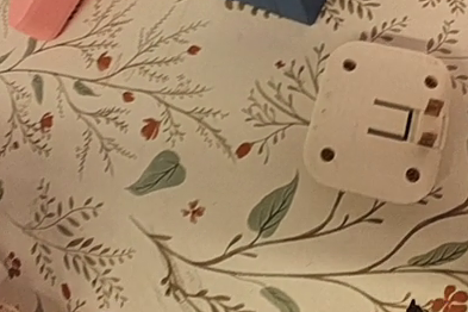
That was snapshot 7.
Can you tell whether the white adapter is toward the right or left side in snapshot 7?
right
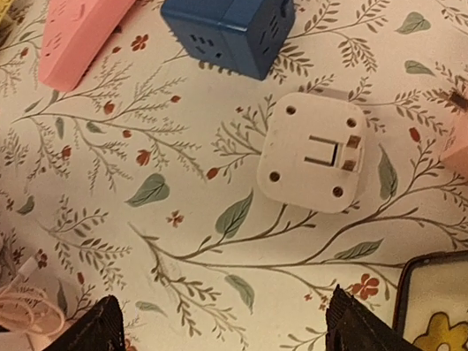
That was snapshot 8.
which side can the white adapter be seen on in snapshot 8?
right
